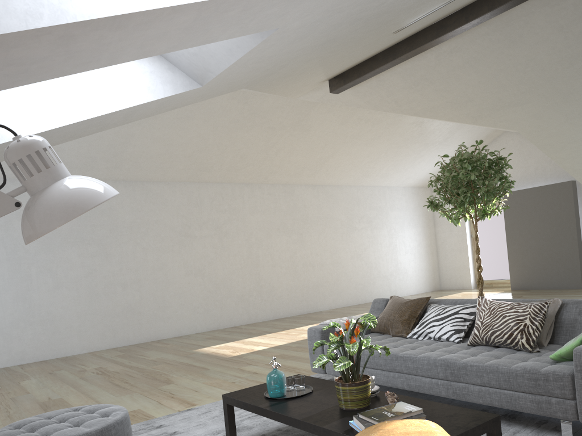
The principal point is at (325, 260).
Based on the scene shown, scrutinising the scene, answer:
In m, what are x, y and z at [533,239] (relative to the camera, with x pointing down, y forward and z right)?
(-0.44, 11.08, 4.56)

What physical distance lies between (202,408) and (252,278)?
19.5 feet

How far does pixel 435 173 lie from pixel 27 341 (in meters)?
9.52

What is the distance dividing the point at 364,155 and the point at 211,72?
23.7 feet

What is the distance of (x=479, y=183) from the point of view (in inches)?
163

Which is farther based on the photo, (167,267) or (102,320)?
(167,267)

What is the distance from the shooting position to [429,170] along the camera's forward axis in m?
12.4

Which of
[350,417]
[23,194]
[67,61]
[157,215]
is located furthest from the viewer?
[157,215]

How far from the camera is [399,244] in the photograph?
12671 mm

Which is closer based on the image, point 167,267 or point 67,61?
point 67,61

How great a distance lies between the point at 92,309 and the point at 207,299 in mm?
1983

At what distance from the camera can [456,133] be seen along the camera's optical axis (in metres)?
11.0

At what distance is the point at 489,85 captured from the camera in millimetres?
6674

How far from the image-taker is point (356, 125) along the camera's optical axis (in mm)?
9331

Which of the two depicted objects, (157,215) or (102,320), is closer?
(102,320)

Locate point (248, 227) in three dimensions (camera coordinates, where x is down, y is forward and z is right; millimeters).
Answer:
(-643, 9986, -1541)

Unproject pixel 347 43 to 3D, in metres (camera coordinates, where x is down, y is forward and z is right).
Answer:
(-1.96, 4.55, 0.20)

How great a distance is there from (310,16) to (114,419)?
257 centimetres

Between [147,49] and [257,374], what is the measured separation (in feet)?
11.9

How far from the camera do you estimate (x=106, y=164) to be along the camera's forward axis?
26.1 ft

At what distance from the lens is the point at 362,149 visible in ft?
33.7

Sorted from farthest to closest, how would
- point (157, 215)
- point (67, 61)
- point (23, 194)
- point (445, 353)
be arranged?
point (157, 215) → point (23, 194) → point (445, 353) → point (67, 61)

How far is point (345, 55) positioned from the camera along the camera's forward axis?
5.31 metres
